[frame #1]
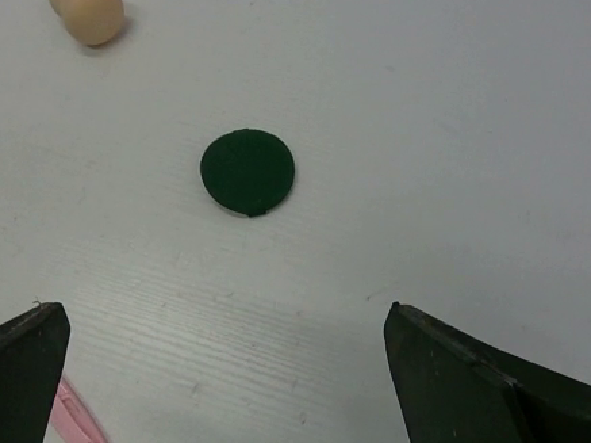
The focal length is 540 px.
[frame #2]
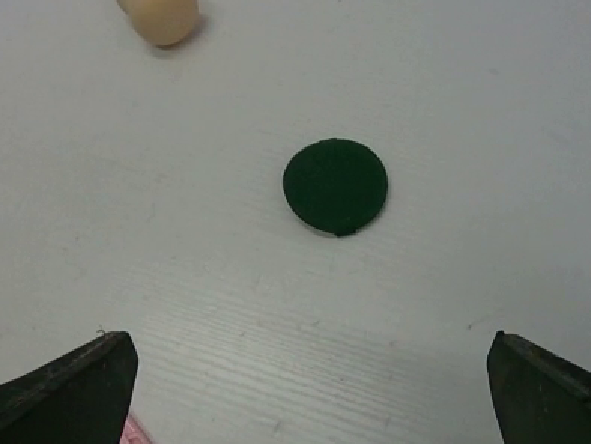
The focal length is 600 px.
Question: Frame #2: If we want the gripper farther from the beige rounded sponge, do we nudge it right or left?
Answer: Right.

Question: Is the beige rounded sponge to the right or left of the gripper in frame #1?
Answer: Left.

